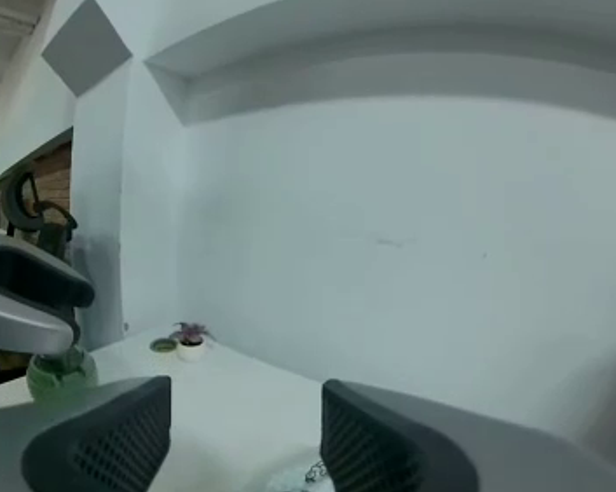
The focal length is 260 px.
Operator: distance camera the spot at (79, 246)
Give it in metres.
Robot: The distance between the camera and the spot at (79, 246) comes out to 0.657 meters.
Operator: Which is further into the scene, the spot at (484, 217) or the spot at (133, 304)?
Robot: Between the spot at (484, 217) and the spot at (133, 304), the one lying at greater depth is the spot at (133, 304).
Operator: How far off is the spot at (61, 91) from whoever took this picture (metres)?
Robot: The distance between the camera and the spot at (61, 91) comes out to 0.835 meters.
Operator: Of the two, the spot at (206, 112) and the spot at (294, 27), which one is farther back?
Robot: As for the spot at (206, 112) and the spot at (294, 27), the farther away is the spot at (206, 112).
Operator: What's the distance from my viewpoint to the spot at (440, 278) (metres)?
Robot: The distance between the camera and the spot at (440, 278) comes out to 0.472 meters.
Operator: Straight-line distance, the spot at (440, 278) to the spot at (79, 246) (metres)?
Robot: The distance from the spot at (440, 278) to the spot at (79, 246) is 0.998 meters.
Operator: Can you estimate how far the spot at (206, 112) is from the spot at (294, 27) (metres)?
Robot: The direct distance between the spot at (294, 27) and the spot at (206, 112) works out to 0.325 meters.
